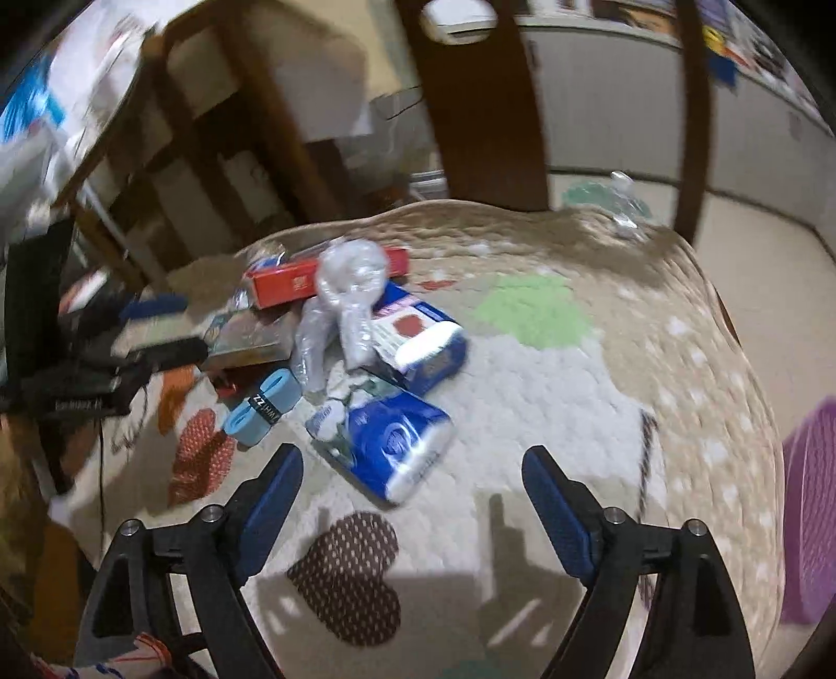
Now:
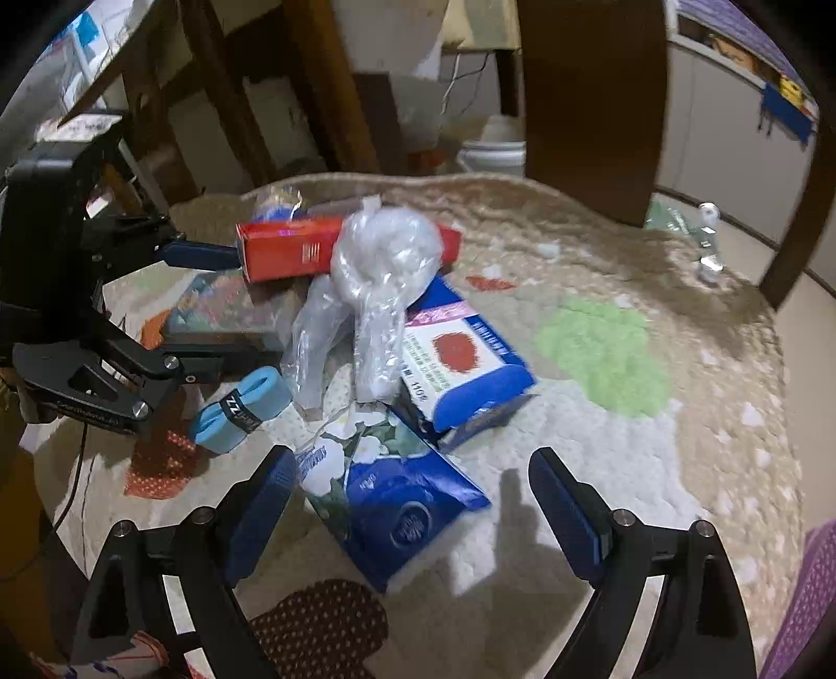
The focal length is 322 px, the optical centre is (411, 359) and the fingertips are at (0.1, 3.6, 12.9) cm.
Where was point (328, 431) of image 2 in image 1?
[331, 396]
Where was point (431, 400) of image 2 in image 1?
[395, 356]
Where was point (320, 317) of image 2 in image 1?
[314, 325]
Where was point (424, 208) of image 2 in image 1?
[379, 239]
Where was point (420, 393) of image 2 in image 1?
[387, 354]
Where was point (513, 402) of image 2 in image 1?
[458, 351]
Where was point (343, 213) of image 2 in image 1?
[317, 252]
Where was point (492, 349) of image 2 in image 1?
[432, 318]
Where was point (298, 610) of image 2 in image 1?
[326, 547]
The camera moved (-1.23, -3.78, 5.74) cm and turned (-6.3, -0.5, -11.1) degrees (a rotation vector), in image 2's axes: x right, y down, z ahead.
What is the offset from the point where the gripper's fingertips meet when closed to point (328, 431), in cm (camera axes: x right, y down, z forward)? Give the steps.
Same point in image 1: (331, 396)
Lens distortion: small
Corrected for the turn = (331, 396) rotated by (6.3, 0.5, 11.1) degrees = (332, 345)
Shift in y = 345 − 431 = -86 px
Pixels from centre = 345 − 359 = -14 px
Depth = (focal length × move down − pixels from centre × move ahead) ÷ shift = (322 × (-3.78) − (-14) × 5.74) ÷ (-86) = (-1217.16 − (-80.36)) ÷ (-86) = -1136.8 ÷ (-86) = 13.2 cm
Right of the camera ≈ -3.6 cm
Down from the camera ≈ 3.1 cm
From the fingertips = (right, down, depth) − fingertips = (-3.6, 3.1, 13.2) − (0.1, 3.6, 12.9) = (-3.7, -0.5, 0.3) cm
Would closing now pinch that exact spot? maybe
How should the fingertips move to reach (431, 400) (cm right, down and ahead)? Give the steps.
Same point in image 1: (395, 356)
Lens distortion: small
Corrected for the turn = (395, 356) rotated by (6.3, 0.5, 11.1) degrees = (402, 318)
Shift in y = 318 − 400 = -82 px
Pixels from centre = 318 − 359 = -41 px
Depth = (focal length × move down − pixels from centre × move ahead) ÷ shift = (322 × (-3.78) − (-41) × 5.74) ÷ (-82) = (-1217.16 − (-235.34)) ÷ (-82) = -981.82 ÷ (-82) = 12.0 cm
Right of the camera = (x − centre x) × depth ÷ focal length = (431 − 411) × 12.0 ÷ 322 = 0.7 cm
Down from the camera = (y − centre y) × depth ÷ focal length = (400 − 359) × 12.0 ÷ 322 = 1.5 cm
From the fingertips = (right, down, depth) − fingertips = (0.7, 1.5, 12.0) − (0.1, 3.6, 12.9) = (0.6, -2.1, -0.9) cm
Would closing now pinch that exact spot? no
